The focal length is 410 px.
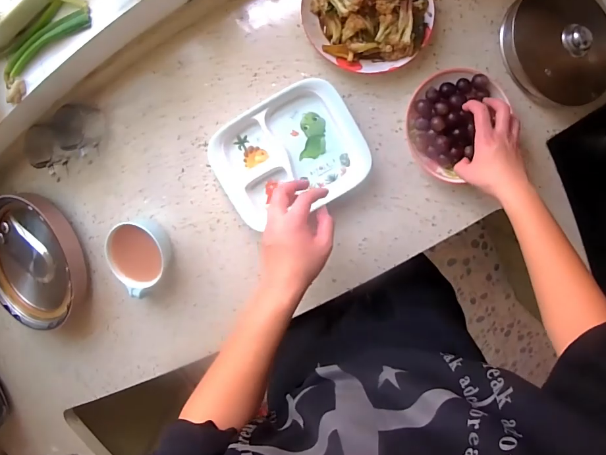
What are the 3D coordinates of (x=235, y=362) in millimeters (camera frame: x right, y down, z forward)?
(-79, 155, 445)

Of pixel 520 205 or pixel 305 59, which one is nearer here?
pixel 520 205

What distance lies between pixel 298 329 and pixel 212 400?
12.20 inches

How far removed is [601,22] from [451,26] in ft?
0.94

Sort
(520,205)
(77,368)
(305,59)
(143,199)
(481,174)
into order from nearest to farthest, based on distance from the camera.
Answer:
(520,205) → (481,174) → (305,59) → (143,199) → (77,368)

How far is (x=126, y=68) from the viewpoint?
0.61 meters

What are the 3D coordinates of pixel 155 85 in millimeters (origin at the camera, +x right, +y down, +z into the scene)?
(-262, -233, 640)

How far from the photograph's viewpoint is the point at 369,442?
0.31m

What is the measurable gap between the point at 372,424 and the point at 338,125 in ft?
1.46

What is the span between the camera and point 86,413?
0.86m

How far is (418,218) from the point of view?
2.170 ft

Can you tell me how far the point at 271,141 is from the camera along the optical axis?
648 millimetres

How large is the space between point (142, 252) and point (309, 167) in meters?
0.32

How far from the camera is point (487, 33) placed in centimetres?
57.2

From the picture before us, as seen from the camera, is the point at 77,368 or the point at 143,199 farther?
the point at 77,368

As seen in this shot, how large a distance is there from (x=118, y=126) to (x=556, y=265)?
2.353 feet

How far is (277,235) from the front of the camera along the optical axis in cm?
52.7

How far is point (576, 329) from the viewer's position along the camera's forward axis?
0.37 metres

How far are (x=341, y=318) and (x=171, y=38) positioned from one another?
1.800ft

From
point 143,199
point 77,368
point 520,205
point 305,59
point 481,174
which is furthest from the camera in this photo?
point 77,368

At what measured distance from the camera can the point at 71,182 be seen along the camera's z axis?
28.21 inches

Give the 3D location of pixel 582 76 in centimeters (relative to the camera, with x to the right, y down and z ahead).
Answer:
(48.5, -25.3, 55.2)
